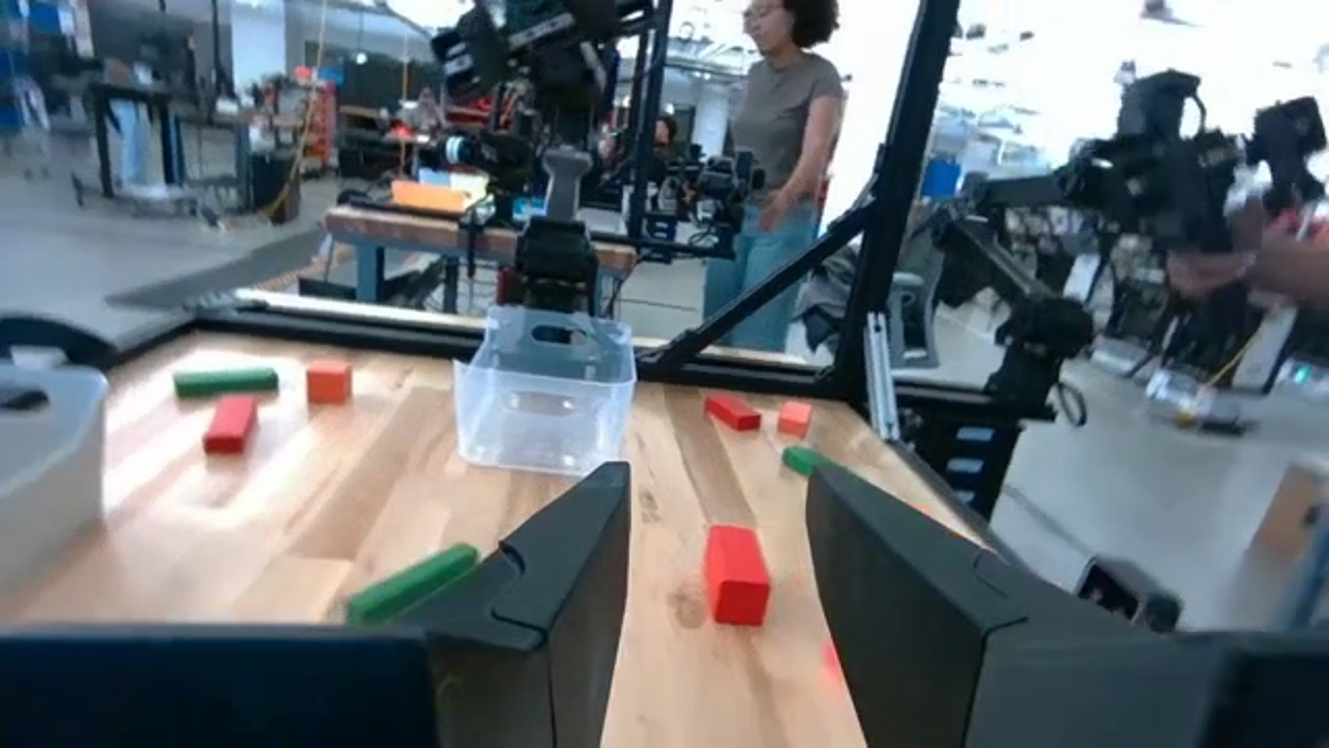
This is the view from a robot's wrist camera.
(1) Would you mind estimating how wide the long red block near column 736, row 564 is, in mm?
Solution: In reality, the long red block near column 736, row 564 is 38 millimetres wide.
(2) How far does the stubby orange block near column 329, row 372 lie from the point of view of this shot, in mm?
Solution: In camera coordinates, the stubby orange block near column 329, row 372 has a depth of 587 millimetres.
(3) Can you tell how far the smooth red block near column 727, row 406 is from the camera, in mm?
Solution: The smooth red block near column 727, row 406 lies at roughly 698 millimetres from the camera.
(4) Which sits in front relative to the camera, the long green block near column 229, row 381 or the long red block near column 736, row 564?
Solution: Between the long green block near column 229, row 381 and the long red block near column 736, row 564, the one that comes first in depth is the long red block.
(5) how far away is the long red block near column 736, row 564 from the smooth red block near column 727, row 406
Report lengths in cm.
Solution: The segment joining the smooth red block near column 727, row 406 and the long red block near column 736, row 564 has a length of 31.7 centimetres.
